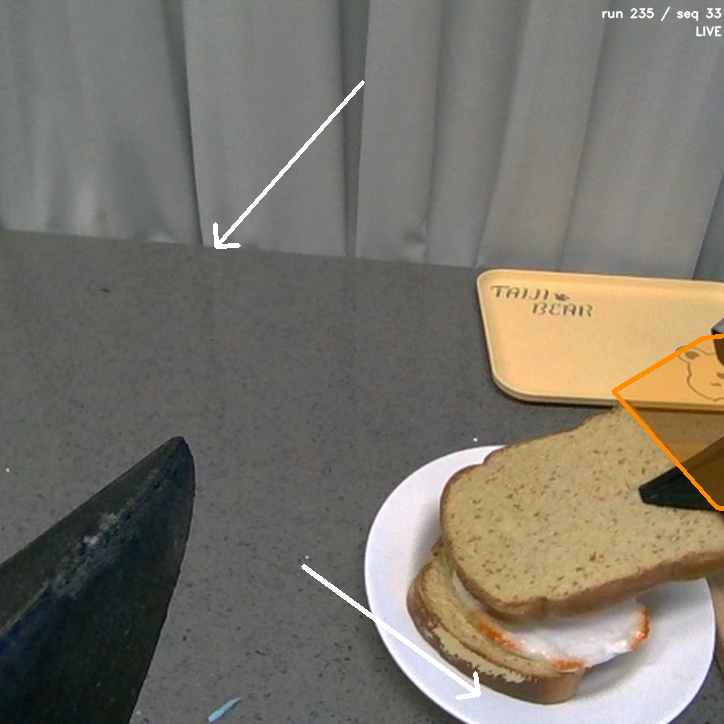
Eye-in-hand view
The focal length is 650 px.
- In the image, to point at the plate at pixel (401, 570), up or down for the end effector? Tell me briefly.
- That's a move down.
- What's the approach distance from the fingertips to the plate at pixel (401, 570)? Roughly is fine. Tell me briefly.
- That'd be 18 cm.
